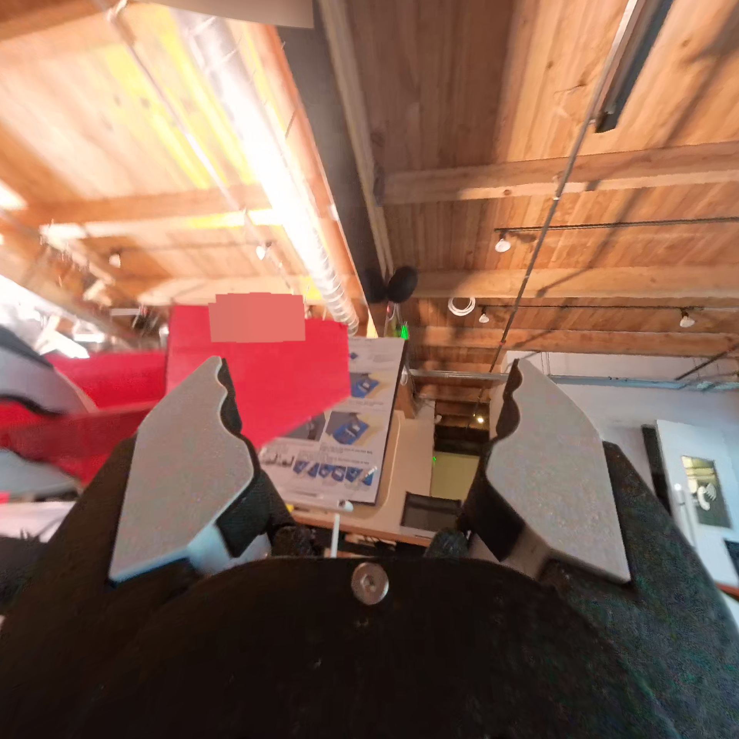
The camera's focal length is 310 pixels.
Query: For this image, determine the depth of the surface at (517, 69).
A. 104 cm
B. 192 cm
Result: B
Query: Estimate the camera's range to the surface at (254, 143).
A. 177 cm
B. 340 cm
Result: A
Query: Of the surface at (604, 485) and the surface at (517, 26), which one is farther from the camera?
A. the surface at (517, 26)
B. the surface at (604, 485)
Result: A
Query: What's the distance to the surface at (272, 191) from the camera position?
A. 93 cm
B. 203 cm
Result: B
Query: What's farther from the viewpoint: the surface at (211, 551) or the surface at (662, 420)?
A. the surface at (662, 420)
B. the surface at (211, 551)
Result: A
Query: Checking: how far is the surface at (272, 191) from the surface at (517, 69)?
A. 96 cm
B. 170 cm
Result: B
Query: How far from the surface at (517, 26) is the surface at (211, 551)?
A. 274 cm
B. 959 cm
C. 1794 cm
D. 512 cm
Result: A
